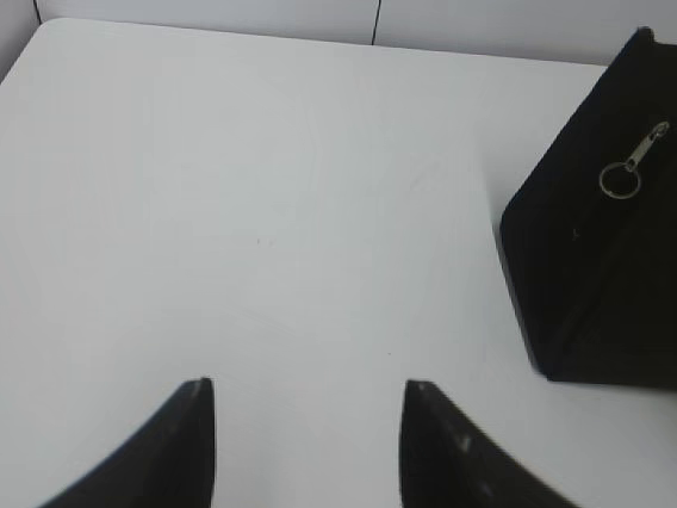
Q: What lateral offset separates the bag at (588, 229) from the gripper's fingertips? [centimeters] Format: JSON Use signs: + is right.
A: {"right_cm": 18.0}
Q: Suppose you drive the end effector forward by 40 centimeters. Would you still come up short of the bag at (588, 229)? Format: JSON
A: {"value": false}
